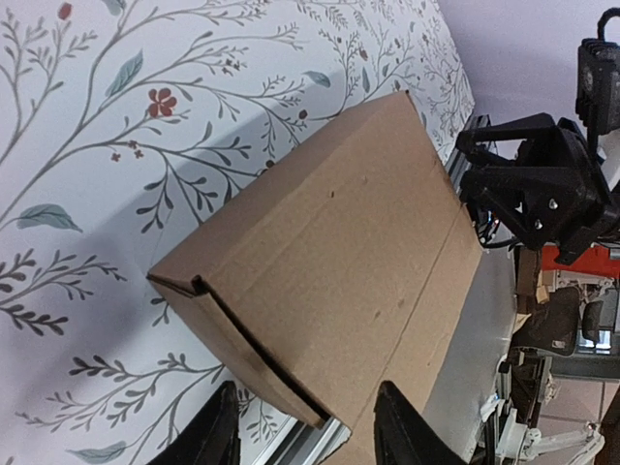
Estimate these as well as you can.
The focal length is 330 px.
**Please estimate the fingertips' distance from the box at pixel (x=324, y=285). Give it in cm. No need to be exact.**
about 5 centimetres

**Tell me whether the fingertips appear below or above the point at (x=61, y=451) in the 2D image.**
above

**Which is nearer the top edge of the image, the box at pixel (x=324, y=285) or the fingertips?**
the box at pixel (x=324, y=285)

